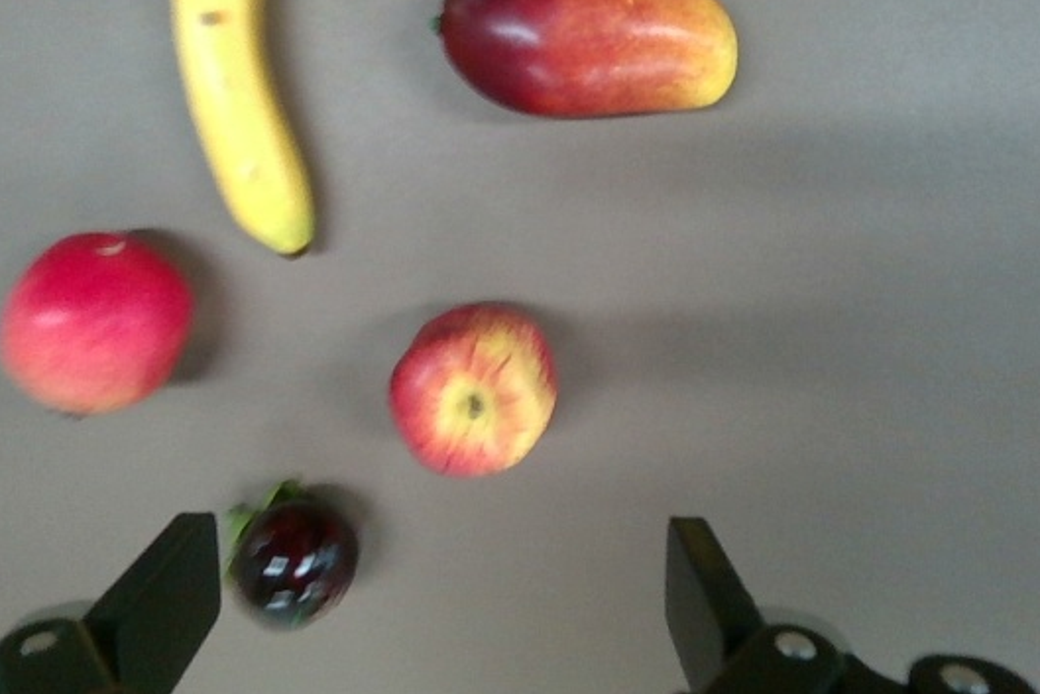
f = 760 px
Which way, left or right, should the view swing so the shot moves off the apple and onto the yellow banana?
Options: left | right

left

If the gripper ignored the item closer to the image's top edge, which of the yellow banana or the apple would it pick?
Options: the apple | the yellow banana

the apple

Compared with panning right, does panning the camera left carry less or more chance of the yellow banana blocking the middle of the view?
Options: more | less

more

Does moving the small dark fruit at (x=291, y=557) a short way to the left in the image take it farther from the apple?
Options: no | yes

yes

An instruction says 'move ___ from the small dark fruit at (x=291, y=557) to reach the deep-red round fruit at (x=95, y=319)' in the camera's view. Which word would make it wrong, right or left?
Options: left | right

right

